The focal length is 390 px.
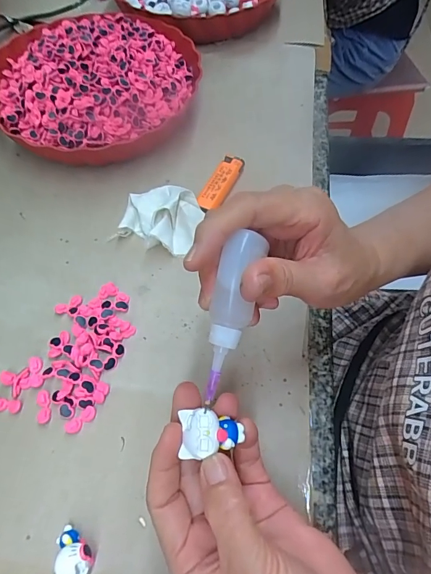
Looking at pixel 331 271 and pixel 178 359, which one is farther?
pixel 178 359

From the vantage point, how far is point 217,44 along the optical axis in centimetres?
52.8

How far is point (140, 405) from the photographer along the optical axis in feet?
0.963

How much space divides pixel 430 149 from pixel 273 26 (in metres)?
0.341

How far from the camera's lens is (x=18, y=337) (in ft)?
1.049

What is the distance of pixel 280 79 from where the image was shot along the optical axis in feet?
1.649

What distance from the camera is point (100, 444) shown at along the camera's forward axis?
28.3cm

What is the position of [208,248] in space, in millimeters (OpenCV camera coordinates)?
(-4, -19, 189)

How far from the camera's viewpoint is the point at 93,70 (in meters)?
0.404

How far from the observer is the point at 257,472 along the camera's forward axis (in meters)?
0.232

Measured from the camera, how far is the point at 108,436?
0.935ft

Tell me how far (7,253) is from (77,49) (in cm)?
24.6

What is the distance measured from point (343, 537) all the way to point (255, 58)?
0.544 meters

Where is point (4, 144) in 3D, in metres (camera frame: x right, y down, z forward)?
(-0.245, -0.165, 0.438)

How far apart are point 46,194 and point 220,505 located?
0.351 m

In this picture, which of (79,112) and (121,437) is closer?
(121,437)

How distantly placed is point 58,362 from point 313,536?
0.212m

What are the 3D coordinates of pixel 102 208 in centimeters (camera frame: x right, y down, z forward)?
(-11.8, -8.2, 39.6)

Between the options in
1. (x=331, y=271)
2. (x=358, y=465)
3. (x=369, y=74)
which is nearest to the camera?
(x=331, y=271)

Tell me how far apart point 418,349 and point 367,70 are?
0.844 metres

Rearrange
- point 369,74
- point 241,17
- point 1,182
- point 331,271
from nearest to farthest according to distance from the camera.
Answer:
point 331,271, point 1,182, point 241,17, point 369,74

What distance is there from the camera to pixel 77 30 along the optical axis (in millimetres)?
436

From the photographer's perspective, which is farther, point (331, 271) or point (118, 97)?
point (118, 97)
